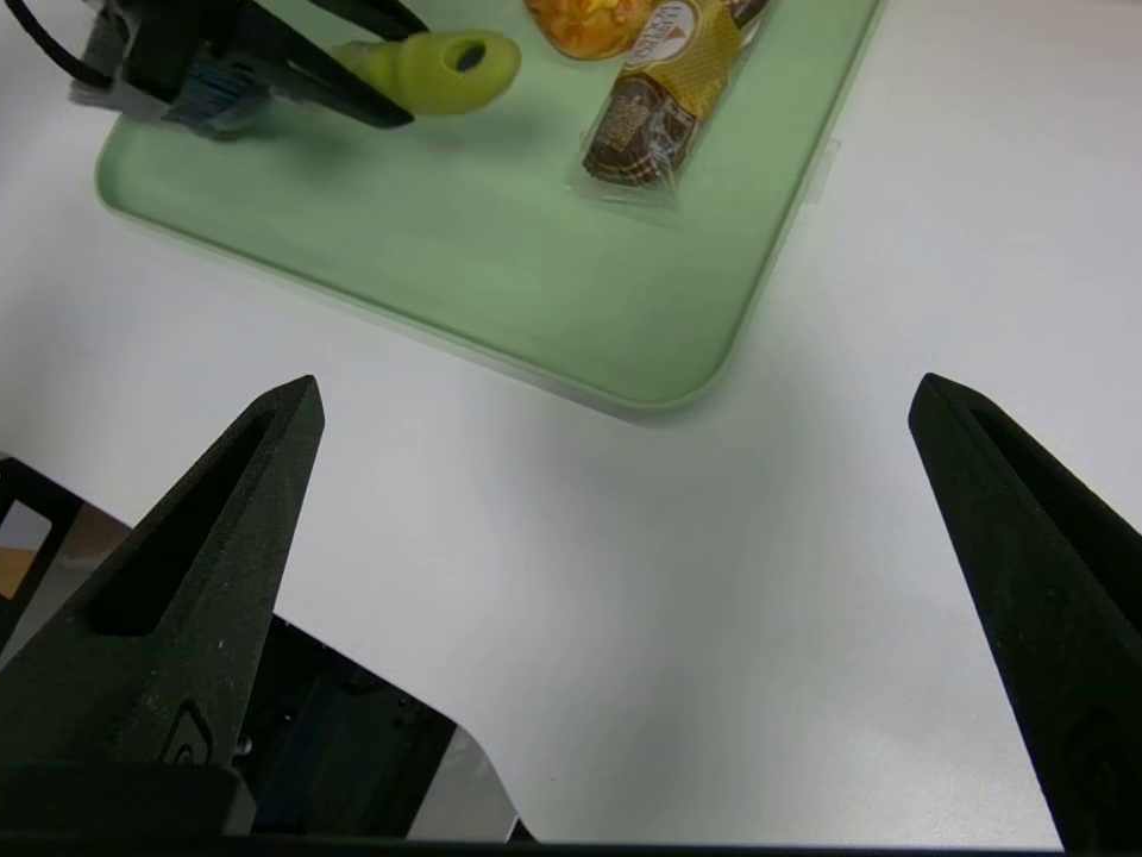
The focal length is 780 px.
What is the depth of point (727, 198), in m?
0.327
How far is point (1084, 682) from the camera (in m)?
0.074
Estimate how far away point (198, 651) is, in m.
0.079
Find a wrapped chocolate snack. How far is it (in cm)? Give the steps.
Pixel: (660, 95)
Endpoints: (623, 67), (714, 110)
Size in the image = sqrt((714 - 623)^2 + (110 - 67)^2) = 101 px
Physical size ≈ 4.4 cm
Distance from the camera = focal length * physical size / size in the image = 780 * 4.4 / 101 = 34.0 cm
